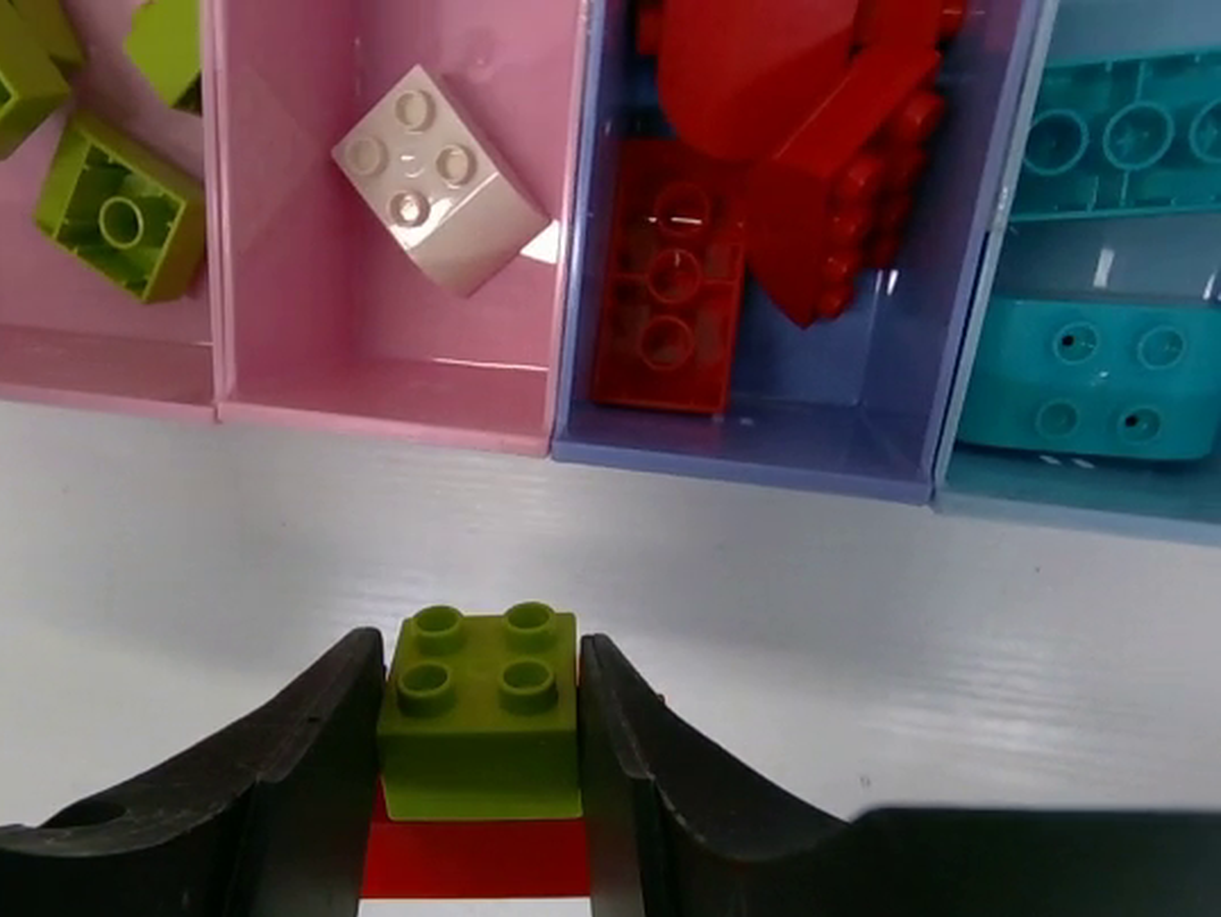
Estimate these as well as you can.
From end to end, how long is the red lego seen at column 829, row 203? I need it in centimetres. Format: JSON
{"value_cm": 5.4}

